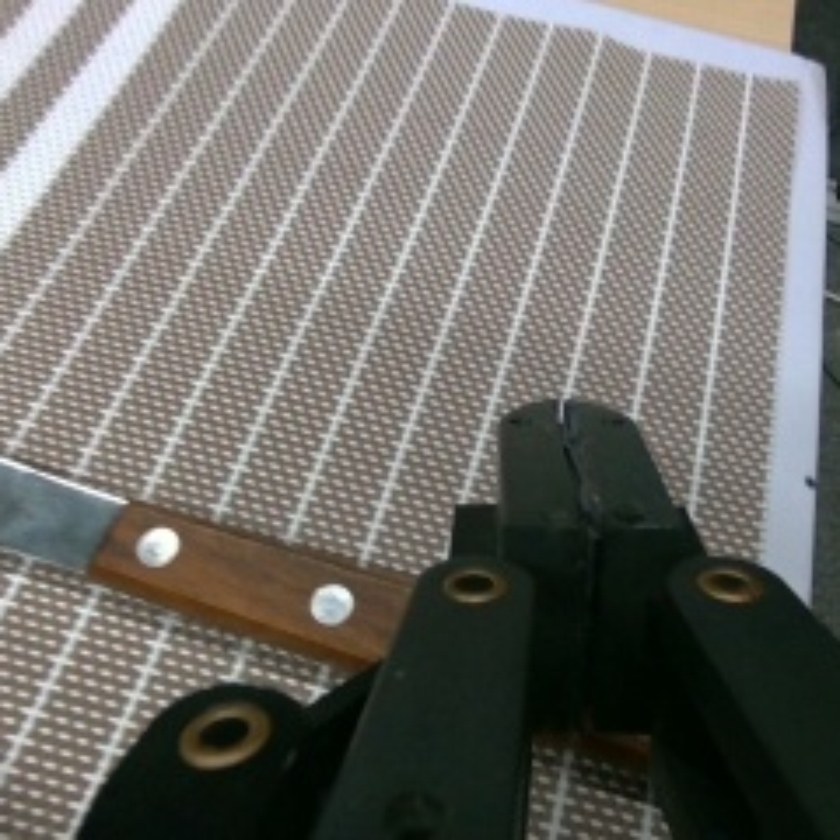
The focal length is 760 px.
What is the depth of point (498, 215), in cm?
16.1
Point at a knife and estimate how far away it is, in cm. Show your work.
Pixel: (264, 586)
Endpoints: (57, 565), (82, 488)
Size in pixels = sqrt((82 - 57)^2 + (565 - 488)^2) = 81 px
Physical size: about 1.2 cm
Depth = focal length * physical size / size in pixels = 760 * 1.2 / 81 = 11.3 cm
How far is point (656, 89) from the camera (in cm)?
18.3
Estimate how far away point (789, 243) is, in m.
0.16
